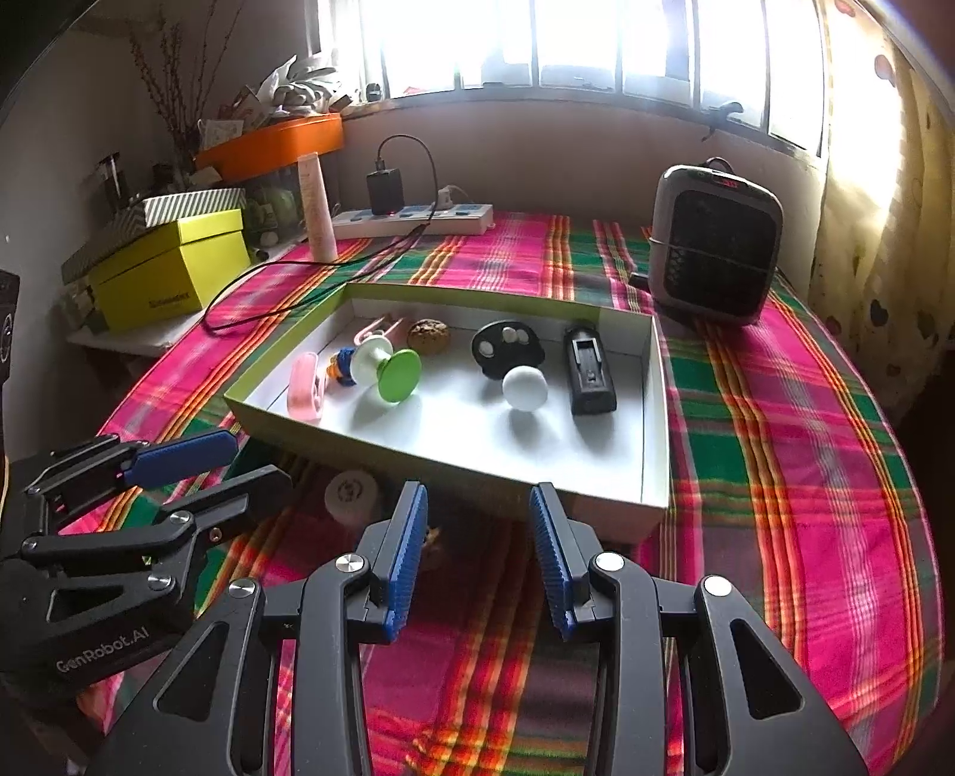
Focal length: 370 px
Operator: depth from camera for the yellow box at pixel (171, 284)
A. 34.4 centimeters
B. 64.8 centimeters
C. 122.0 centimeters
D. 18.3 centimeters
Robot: A
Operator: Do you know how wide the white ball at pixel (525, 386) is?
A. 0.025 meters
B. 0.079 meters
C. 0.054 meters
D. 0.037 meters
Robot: A
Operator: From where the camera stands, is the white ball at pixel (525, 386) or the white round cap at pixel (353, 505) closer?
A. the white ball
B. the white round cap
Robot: B
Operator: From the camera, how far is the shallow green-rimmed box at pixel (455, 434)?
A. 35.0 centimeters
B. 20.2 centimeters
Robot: B
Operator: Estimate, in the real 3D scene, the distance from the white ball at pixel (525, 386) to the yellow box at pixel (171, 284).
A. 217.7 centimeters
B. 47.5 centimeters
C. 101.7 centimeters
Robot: B
